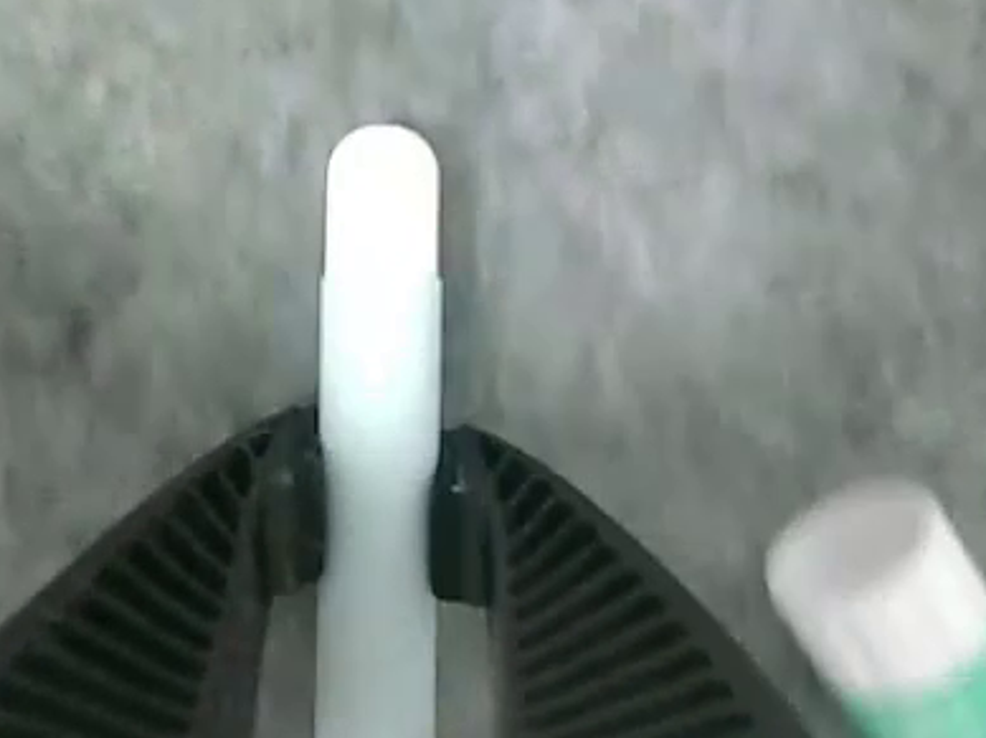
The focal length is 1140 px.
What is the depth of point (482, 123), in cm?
12.0
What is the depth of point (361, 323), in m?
0.115
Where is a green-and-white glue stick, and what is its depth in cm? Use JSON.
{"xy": [918, 665], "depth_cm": 11.5}
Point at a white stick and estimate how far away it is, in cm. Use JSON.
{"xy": [381, 323], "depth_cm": 11.5}
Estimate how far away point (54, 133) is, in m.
0.116
